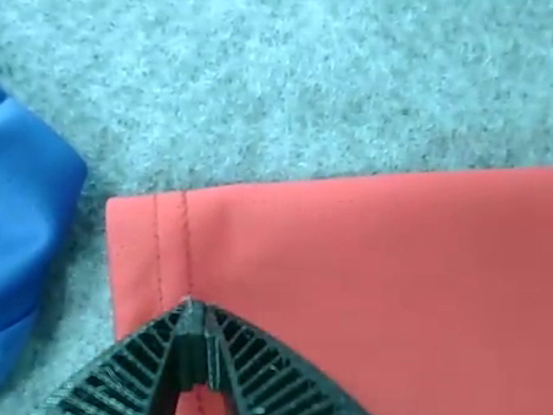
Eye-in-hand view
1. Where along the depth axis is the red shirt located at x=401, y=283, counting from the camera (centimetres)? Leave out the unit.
12.4
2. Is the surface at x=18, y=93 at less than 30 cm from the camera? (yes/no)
yes
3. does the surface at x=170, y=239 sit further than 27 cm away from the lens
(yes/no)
no
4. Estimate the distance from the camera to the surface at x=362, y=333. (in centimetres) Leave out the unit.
12.4
